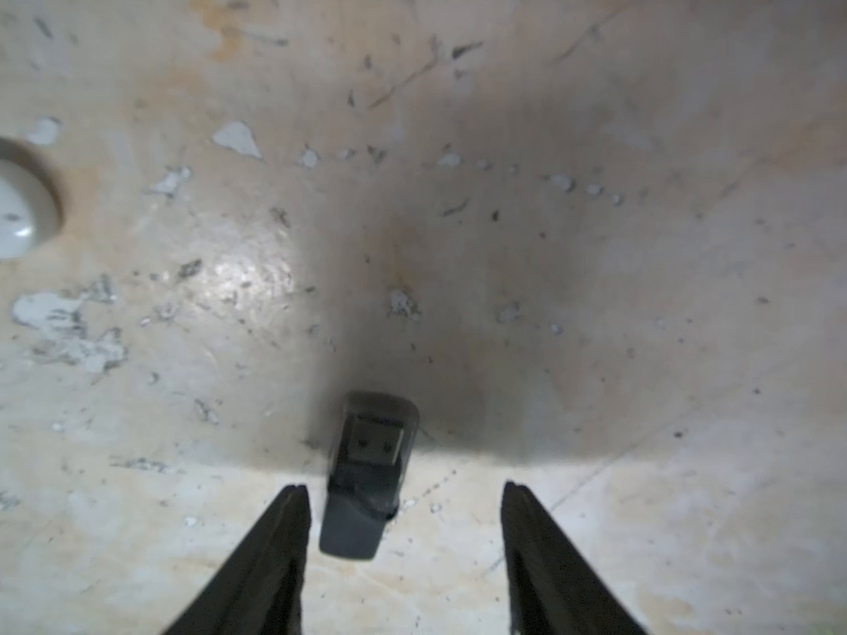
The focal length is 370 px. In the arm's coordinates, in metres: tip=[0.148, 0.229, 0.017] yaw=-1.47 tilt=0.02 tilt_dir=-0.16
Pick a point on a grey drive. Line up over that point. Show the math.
Grey drive: pixel (364, 488)
Going straight down, the gripper lands at: (389, 493)
Error right in the picture: about -0.006 m
Error up in the picture: about 0.002 m
Picture right, in the arm's axes = (cos(yaw), sin(yaw)) = (cos(-1.47), sin(-1.47)) = (0.101, -0.995)
Picture up, in the arm's axes = (-sin(yaw), cos(yaw)) = (0.995, 0.101)
Move = error right * picture right + error up * picture up = -0.006 * (0.101, -0.995) + 0.002 * (0.995, 0.101) = (0.001, 0.006) m
Target = tip + move = (0.148, 0.229) + (0.001, 0.006) = (0.149, 0.235) m
Length of the move = sqrt(0.001^2 + 0.006^2) = 0.006 m
Already lined up (within 0.02 m)? 0.006 < 0.02, so yes
